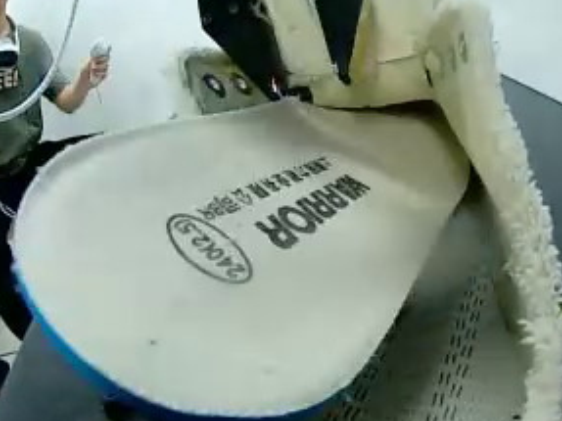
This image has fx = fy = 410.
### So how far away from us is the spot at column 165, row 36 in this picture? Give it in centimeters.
145.5

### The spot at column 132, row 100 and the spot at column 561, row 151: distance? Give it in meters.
1.644

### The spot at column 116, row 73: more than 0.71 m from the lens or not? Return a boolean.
true

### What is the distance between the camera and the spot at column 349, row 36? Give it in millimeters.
136

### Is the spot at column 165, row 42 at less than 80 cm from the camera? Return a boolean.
false

